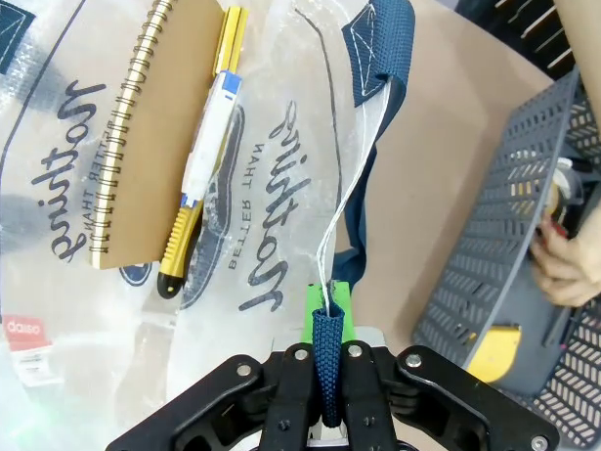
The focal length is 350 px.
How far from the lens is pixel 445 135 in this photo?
353 mm

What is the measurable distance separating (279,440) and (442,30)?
0.428 metres

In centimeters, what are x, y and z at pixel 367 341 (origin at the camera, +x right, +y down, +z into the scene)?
(2.4, 4.2, 12.1)

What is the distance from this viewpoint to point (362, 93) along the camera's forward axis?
0.145 m

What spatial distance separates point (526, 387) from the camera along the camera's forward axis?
356 mm

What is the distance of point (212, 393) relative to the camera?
87 millimetres

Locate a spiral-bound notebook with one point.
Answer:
(153, 135)

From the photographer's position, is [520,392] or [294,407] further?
[520,392]

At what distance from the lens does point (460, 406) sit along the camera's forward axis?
7.6 cm

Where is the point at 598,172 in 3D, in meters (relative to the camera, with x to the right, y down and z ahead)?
(0.362, -0.066, 0.315)

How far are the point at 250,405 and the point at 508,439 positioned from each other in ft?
0.232

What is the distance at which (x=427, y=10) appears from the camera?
1.130 ft

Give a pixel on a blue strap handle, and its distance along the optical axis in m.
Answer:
[328, 364], 0.111 m

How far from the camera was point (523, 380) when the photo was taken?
0.355 meters

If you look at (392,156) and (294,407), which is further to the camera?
(392,156)

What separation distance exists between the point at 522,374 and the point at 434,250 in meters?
0.214

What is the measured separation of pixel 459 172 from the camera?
1.162 feet

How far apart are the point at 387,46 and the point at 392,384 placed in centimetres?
12.5

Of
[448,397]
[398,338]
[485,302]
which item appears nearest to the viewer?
[448,397]
